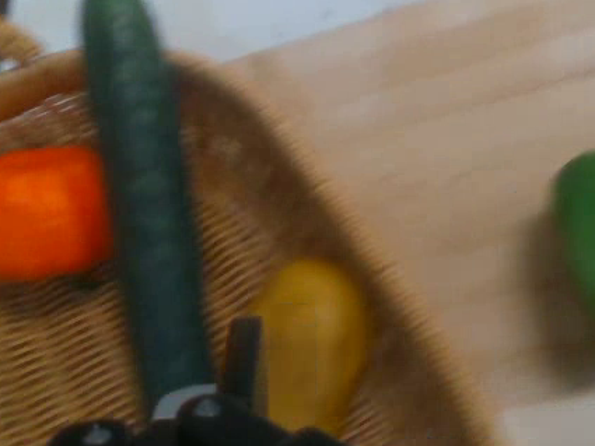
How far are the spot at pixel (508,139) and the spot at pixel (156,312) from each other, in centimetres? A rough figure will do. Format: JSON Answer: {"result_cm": 18}
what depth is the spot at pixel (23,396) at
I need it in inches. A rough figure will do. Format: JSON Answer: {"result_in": 17}
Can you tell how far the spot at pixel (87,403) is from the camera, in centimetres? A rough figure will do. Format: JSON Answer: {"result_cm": 41}
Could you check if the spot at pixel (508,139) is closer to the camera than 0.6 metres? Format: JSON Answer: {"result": true}
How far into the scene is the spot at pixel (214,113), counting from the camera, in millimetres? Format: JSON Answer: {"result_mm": 391}
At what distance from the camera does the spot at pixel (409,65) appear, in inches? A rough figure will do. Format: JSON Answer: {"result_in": 17}
